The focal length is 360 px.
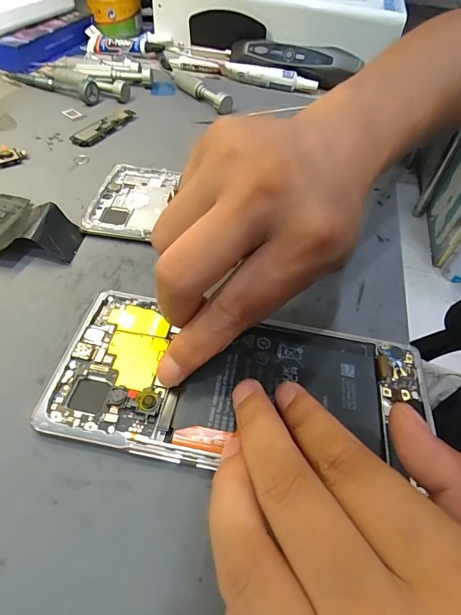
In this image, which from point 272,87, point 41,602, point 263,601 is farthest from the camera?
point 272,87

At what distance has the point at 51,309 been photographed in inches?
7.07

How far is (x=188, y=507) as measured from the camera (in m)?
0.136

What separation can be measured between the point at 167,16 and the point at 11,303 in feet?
1.344

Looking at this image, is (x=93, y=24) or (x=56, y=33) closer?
(x=56, y=33)

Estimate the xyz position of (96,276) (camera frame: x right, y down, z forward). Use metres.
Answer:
(-0.073, -0.017, 0.196)

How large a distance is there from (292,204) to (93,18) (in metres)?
0.493

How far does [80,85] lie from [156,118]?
0.242 ft

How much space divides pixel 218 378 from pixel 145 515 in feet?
0.182

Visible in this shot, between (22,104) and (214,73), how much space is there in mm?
206

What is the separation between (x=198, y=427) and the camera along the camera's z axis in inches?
5.69

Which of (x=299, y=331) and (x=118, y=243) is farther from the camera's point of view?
(x=118, y=243)

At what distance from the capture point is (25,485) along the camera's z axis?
0.439 feet

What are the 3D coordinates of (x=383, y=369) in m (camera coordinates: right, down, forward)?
(0.070, 0.028, 0.168)

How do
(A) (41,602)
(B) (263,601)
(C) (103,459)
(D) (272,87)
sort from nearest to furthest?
(B) (263,601) < (A) (41,602) < (C) (103,459) < (D) (272,87)

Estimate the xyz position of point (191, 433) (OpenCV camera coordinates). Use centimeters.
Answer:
(-1.5, 4.8, 14.3)

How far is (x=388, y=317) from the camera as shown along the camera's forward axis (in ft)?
0.639

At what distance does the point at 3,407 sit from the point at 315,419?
0.124 meters

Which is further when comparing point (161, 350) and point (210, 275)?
point (161, 350)

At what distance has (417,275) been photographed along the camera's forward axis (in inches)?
55.60

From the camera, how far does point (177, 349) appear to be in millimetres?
144

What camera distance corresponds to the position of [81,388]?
156mm

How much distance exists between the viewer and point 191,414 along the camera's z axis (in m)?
0.148
